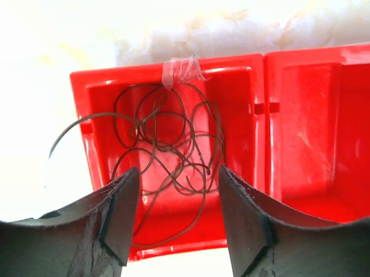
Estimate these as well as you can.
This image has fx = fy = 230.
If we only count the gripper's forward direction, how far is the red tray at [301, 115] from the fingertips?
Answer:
Estimated 8.8cm.
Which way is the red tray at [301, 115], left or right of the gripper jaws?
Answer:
I'm going with right.
